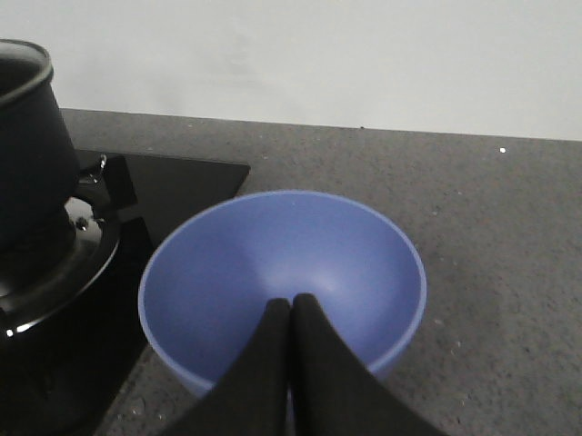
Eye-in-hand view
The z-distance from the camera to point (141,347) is 11.3 inches.
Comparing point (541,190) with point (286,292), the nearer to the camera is point (286,292).
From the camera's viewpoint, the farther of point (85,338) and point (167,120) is point (167,120).
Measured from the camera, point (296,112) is 21.1 inches away.
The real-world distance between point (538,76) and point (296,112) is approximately 10.1 inches.
